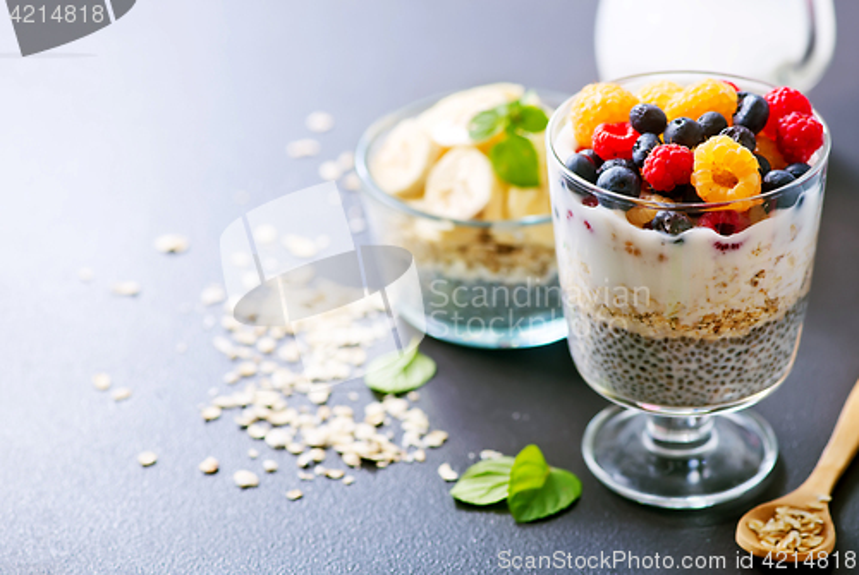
Depth-wise, which is further back, the green herb sprig at (x=519, y=484) or the banana slice in bowl at (x=404, y=160)? Tell me briefly. -> That would be the banana slice in bowl.
What's the 3D distance the spot at pixel (x=141, y=354) to the yellow raspberry at (x=725, y=172)? (in cm) Tell me briefly. -> About 25.1 cm.
Find the real distance, not the image one, between the sliced banana at (x=464, y=110) and the banana slice in bowl at (x=404, y=160). (in cm) Tell me briefly. -> Roughly 3.1 cm.
I need to know: is the red raspberry at (x=799, y=136) over 96 cm from the camera? Reply YES or NO. -> NO
I'd like the distance from the camera to the glass dessert cup at (x=681, y=326). (in cm) Tell me briefly. -> Roughly 45.2 cm from the viewpoint.
Depth check: is the spot at pixel (x=457, y=490) in front of the yellow raspberry at (x=725, y=172) from the camera's point of view? Reply YES or NO. -> NO
